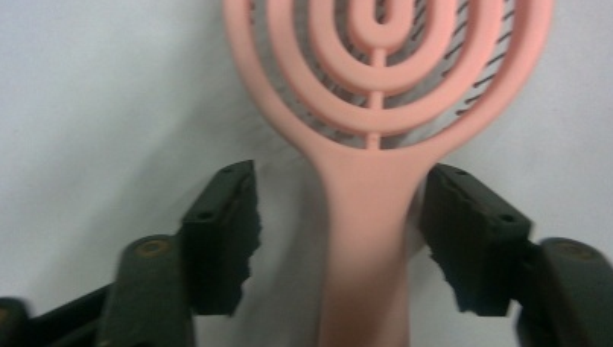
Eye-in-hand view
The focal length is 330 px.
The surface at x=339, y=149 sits 8.1 centimetres from the camera.
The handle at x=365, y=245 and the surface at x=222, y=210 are 3.6 centimetres apart.
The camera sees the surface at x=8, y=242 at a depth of 10.7 centimetres.
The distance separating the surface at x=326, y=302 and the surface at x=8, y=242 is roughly 10.4 centimetres.
